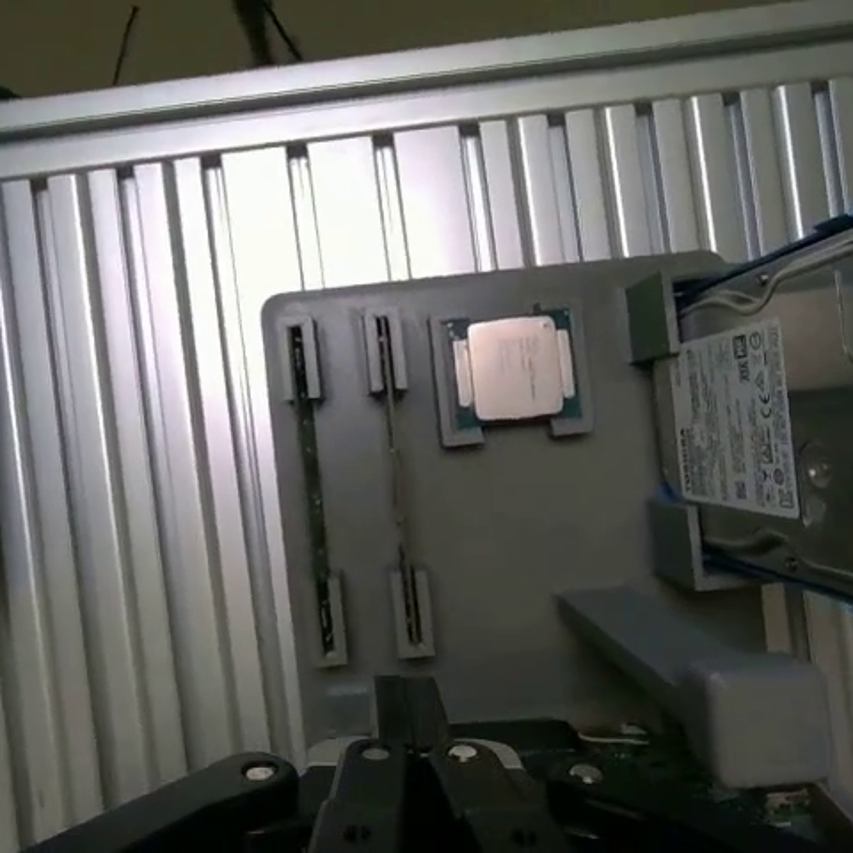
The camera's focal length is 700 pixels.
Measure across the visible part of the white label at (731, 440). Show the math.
True size ~ 6.2 cm
Endpoints: (721, 333), (738, 508)
Size in pixels = sqrt((738 - 721)**2 + (508 - 333)**2) = 176 px
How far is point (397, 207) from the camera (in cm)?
31.9
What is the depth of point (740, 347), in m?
0.232
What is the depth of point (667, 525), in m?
0.289
